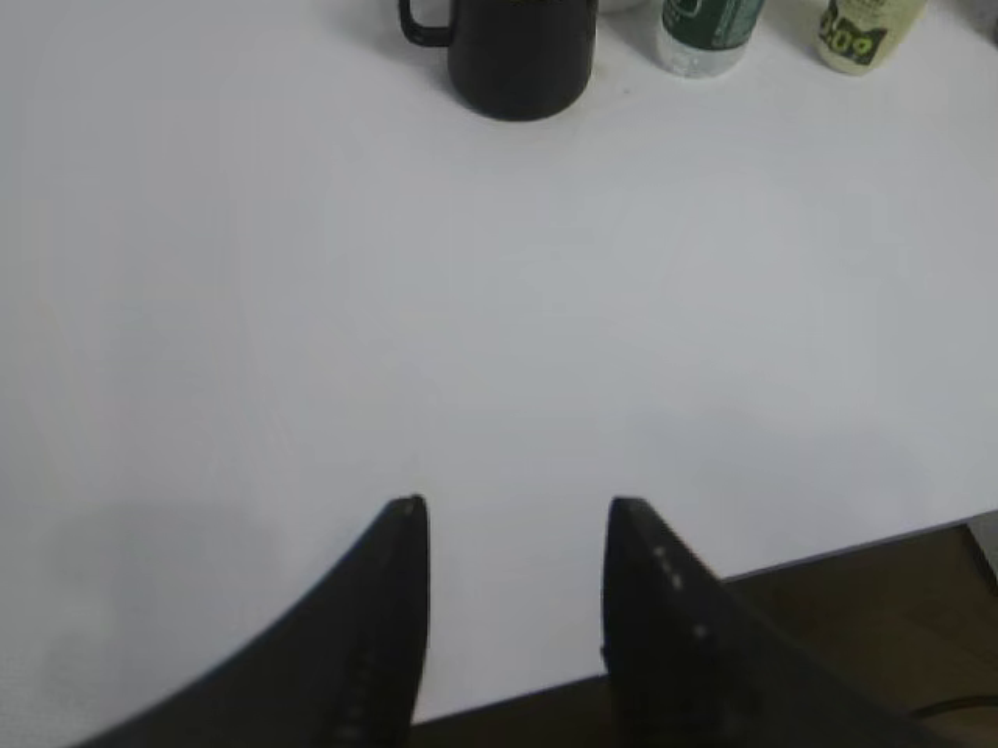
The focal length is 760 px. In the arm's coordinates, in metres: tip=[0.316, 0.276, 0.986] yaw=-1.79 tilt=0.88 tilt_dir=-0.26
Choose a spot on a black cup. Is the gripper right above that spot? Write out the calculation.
Black cup: pixel (521, 53)
Where the gripper would land: (481, 699)
Gap right in the image ≈ 0.015 m
Gap up in the image ≈ 0.324 m
Image right, in the arm's axes = (cos(yaw), sin(yaw)) = (cos(-1.79), sin(-1.79)) = (-0.217, -0.976)
Image up, in the arm's axes = (-sin(yaw), cos(yaw)) = (0.976, -0.217)
Move = gap right × image right + gap up × image up = 0.015 × (-0.217, -0.976) + 0.324 × (0.976, -0.217) = (0.313, -0.085) m
Target = tip + move = (0.316, 0.276) + (0.313, -0.085) = (0.629, 0.191) m
Length of the move = √(0.313² + (-0.085)²) = 0.324 m
Lined up (within 0.02 m)? 0.324 ≥ 0.02, so no
